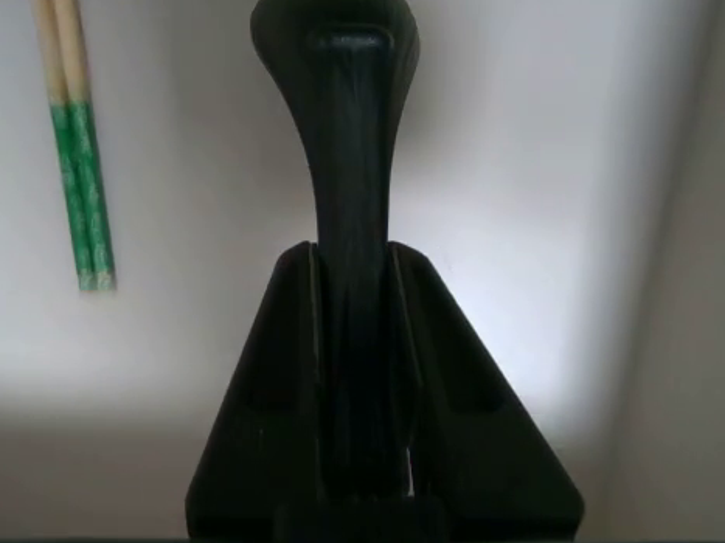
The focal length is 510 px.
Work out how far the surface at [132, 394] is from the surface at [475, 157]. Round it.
Around 19 centimeters.

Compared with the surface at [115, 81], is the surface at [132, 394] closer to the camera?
Nope.

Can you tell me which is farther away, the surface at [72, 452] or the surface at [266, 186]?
The surface at [72, 452].

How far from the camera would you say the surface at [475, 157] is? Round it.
Around 20 centimeters.

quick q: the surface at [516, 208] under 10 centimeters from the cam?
Nope.

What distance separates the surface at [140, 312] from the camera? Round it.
Around 22 centimeters.

